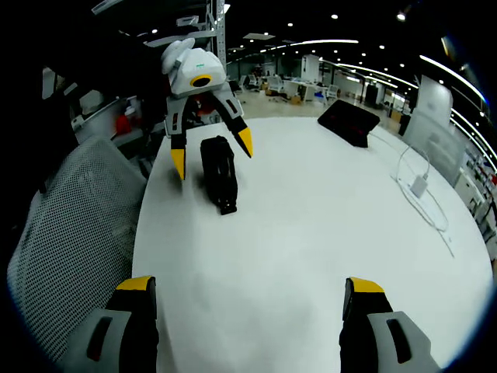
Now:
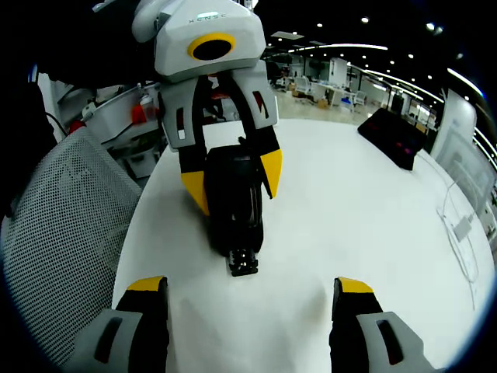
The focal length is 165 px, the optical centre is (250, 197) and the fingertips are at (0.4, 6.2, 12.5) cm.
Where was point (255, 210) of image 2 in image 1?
[232, 169]
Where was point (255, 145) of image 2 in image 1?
[232, 127]
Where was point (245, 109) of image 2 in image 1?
[223, 109]
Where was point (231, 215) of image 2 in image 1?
[217, 169]
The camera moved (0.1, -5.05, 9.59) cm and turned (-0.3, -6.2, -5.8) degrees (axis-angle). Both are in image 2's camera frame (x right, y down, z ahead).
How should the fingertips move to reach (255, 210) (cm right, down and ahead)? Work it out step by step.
Match in image 1: (232, 169)
Lens distortion: small
Without the rotation = (232, 169) rotated by (0.3, 6.2, 5.8) degrees = (253, 167)
Parallax in y = 167 - 210 = -43 px
Pixels from centre = 167 - 197 = -30 px
Depth = (focal length · move down - pixels from centre · move ahead) / parallax = (165 · (-5.05) - (-30) · 9.59) / (-43) = (-833.25 - (-287.7)) / (-43) = -545.55 / (-43) = 12.7 cm
Right of the camera = (x - centre x) · depth / focal length = (255 - 250) · 12.7 / 165 = 0.4 cm
Down from the camera = (y - centre y) · depth / focal length = (210 - 197) · 12.7 / 165 = 1.0 cm
From the fingertips = (right, down, depth) - fingertips = (0.4, 1.0, 12.7) - (0.4, 6.2, 12.5) = (0.0, -5.2, 0.2) cm
Between the fingers? no
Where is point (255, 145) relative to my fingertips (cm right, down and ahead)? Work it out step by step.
Match in image 1: (232, 127)
Lens distortion: too large to triangulate
Estimated depth ≈ 14.3 cm
Right of the camera = (x - centre x) · depth / focal length = (255 - 250) · 14.3 / 165 = 0.4 cm
Down from the camera = (y - centre y) · depth / focal length = (145 - 197) · 14.3 / 165 = -4.5 cm
From the fingertips = (right, down, depth) - fingertips = (0.4, -4.5, 14.3) - (0.4, 6.2, 12.5) = (0.0, -10.7, 1.8) cm
Between the fingers? no
